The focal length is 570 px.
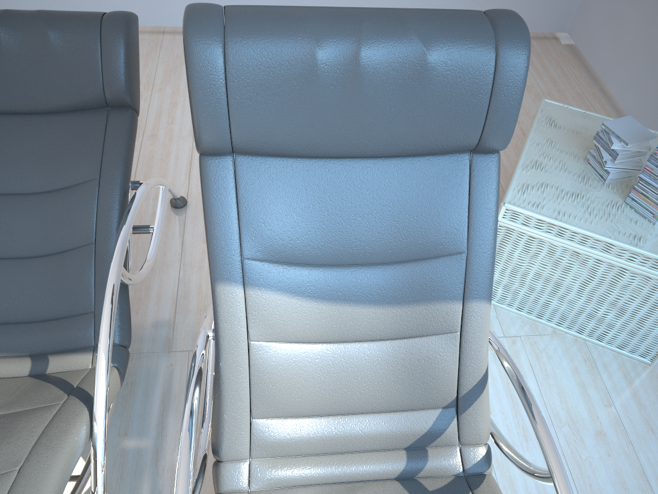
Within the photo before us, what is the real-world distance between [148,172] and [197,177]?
0.24 m

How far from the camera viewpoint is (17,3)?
3.34m

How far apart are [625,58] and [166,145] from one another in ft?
8.41

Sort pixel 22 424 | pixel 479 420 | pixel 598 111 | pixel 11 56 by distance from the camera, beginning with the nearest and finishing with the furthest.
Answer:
pixel 22 424
pixel 479 420
pixel 11 56
pixel 598 111

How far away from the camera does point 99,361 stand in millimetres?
1318

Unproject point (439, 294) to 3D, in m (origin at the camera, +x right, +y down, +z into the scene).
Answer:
(0.27, 0.12, 1.38)

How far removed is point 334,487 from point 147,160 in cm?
189

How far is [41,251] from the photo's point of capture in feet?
5.61

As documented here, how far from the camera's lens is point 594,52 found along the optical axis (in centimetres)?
350

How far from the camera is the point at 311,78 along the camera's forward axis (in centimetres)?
118

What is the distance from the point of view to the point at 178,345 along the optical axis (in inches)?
81.6

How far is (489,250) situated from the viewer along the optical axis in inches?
53.7

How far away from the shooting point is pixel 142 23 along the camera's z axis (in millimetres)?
3495

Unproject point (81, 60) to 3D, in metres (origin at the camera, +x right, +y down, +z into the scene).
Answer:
(-0.75, -0.56, 1.72)

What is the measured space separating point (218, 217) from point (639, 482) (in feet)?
5.25

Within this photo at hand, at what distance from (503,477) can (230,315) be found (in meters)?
1.10

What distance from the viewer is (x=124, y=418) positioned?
1876 mm

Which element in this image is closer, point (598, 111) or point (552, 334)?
point (552, 334)

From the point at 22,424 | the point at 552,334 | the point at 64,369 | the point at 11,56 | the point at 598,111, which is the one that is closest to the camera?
the point at 22,424

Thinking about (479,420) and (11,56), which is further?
(11,56)

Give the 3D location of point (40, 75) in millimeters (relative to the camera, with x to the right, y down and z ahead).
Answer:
(-874, -520, 1729)

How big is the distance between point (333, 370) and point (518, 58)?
0.84 m
